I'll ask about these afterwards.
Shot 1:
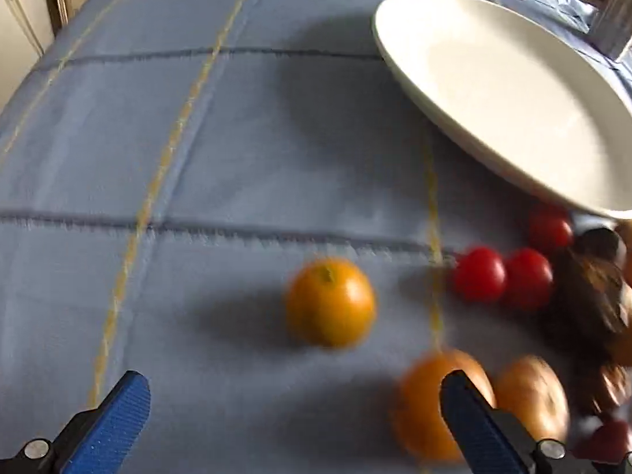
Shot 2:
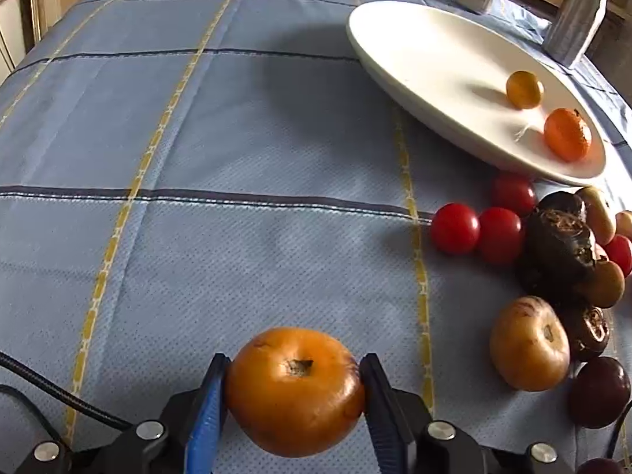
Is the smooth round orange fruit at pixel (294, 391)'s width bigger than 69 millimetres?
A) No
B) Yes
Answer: A) No
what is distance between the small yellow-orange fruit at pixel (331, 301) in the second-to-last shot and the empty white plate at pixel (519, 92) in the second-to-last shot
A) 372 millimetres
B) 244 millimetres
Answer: B) 244 millimetres
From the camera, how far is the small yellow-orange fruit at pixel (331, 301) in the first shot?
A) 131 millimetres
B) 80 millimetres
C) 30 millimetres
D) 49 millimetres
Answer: A) 131 millimetres
